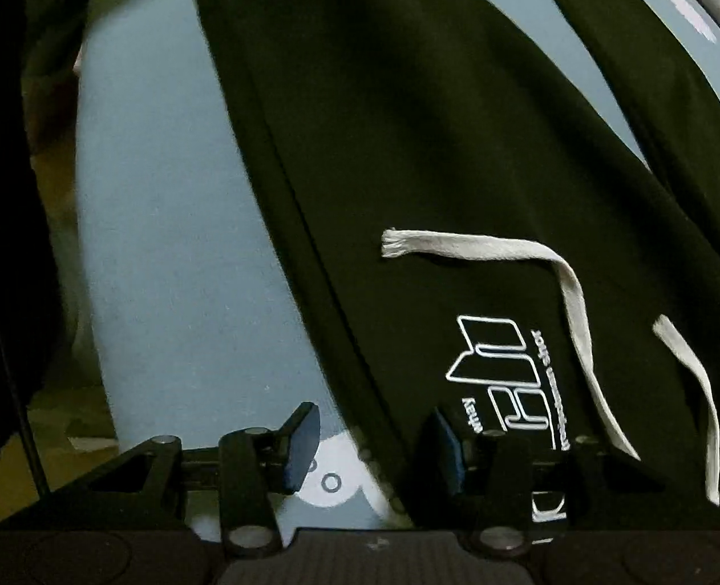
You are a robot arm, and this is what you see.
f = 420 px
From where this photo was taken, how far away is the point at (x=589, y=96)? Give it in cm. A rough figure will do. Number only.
26

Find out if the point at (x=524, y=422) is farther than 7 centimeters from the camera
Yes.

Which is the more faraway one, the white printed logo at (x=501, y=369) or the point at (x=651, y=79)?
point at (x=651, y=79)

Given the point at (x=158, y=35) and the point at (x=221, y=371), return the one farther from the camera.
point at (x=158, y=35)

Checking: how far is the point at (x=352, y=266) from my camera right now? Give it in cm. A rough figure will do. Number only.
17

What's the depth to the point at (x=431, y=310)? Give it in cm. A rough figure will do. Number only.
17

